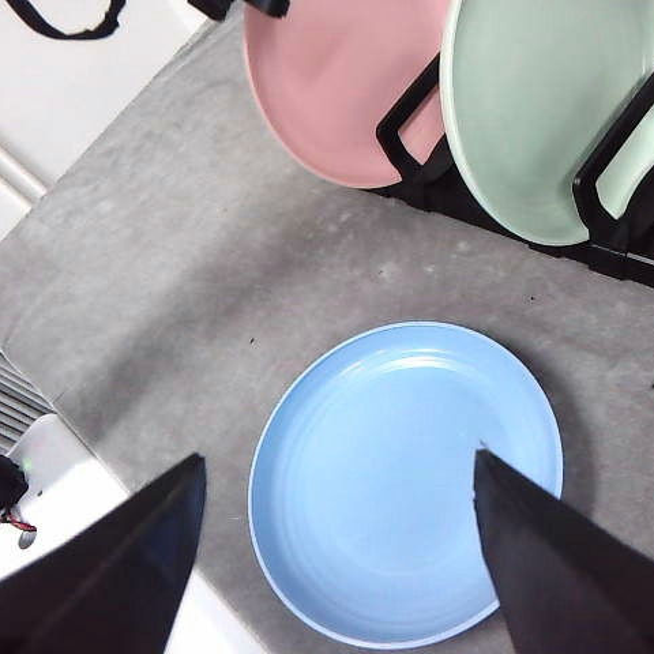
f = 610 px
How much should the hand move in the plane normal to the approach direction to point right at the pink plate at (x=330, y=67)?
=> 0.005 m to the left / 0.086 m up
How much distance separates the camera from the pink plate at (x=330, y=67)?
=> approx. 0.480 m
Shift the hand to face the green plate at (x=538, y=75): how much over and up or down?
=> 0.121 m to the right / 0.078 m up
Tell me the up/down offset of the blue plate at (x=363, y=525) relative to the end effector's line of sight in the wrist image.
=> 0.179 m down
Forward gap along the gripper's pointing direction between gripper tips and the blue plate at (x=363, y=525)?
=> approx. 0.203 m
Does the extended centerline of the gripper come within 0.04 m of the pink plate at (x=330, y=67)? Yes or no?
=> no
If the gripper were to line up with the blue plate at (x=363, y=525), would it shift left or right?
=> right
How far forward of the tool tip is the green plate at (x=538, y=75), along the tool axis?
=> approx. 0.295 m
